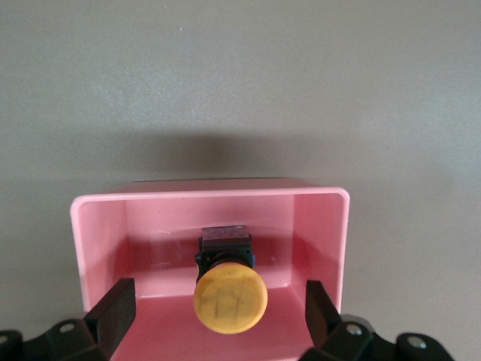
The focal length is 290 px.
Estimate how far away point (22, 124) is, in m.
0.191
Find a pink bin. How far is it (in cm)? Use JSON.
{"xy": [137, 231], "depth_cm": 21.3}
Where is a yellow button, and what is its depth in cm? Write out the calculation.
Location: (231, 292)
Edge pixels: (194, 298), (267, 298)
Span in the image = 267 - 194 = 73 px
True span ~ 3.7 cm
Distance from the camera = focal length * true span / span in the image = 290 * 3.7 / 73 = 14.7 cm
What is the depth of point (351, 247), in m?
0.247
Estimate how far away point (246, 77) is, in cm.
20.7
